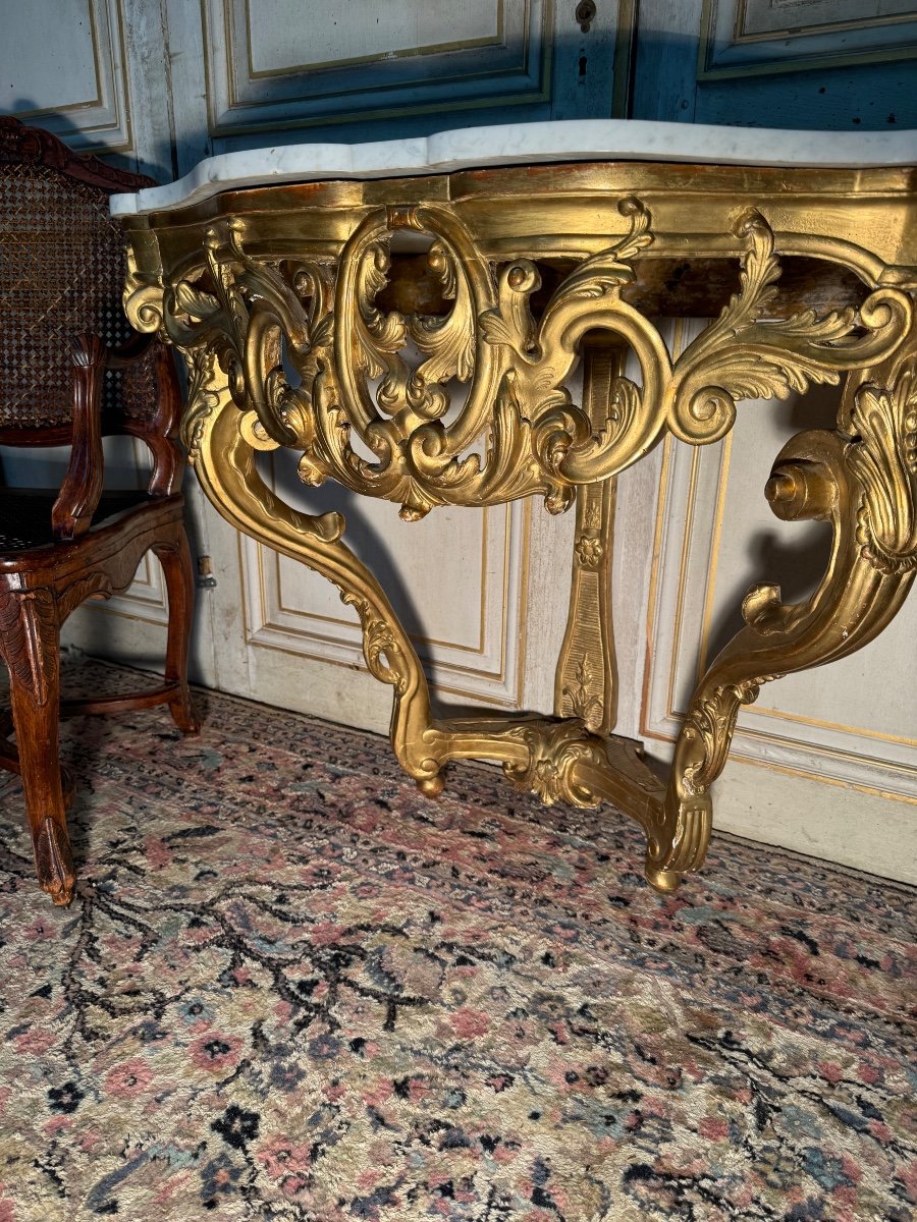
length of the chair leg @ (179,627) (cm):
34
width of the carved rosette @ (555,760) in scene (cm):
17
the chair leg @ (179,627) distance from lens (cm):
230
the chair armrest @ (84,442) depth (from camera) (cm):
193
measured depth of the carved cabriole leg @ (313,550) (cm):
191
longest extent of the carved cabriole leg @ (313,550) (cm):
70
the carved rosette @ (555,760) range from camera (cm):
202
